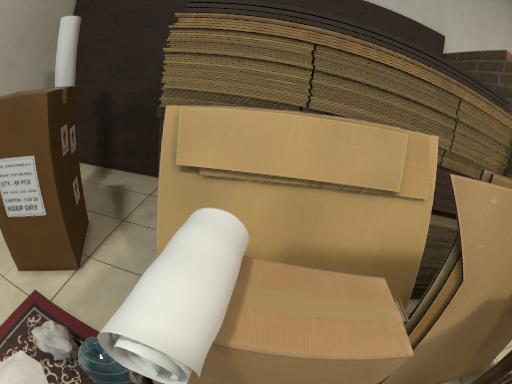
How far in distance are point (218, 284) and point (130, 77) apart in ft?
5.589

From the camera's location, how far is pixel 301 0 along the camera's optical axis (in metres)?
1.157

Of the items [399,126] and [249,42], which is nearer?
[249,42]

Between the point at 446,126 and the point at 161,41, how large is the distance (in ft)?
5.462

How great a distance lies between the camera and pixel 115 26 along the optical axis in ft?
4.175

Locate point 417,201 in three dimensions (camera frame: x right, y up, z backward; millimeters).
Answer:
(535, -31, -682)

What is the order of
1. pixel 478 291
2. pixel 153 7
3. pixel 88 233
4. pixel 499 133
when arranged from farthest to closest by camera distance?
pixel 153 7 → pixel 88 233 → pixel 499 133 → pixel 478 291

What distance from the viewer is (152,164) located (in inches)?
67.13

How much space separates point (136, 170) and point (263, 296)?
1.689 meters

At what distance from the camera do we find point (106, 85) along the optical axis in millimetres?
1467

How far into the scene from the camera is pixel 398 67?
1.979 feet

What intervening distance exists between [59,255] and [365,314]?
3.511ft

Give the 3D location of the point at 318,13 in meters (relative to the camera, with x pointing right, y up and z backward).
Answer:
(0.202, 0.577, -0.619)

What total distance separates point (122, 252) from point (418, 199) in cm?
122.1

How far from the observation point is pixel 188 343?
8.18 inches

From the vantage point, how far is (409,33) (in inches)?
45.07

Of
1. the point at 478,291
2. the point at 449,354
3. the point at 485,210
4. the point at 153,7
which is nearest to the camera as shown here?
the point at 485,210

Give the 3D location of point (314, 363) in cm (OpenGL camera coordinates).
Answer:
(8.7, -25.6, -29.2)

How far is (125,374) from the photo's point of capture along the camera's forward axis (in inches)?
14.71

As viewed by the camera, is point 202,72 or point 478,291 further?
point 202,72

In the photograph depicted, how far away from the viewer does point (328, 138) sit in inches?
26.50

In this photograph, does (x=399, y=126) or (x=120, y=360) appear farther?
(x=399, y=126)

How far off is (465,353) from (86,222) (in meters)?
1.718
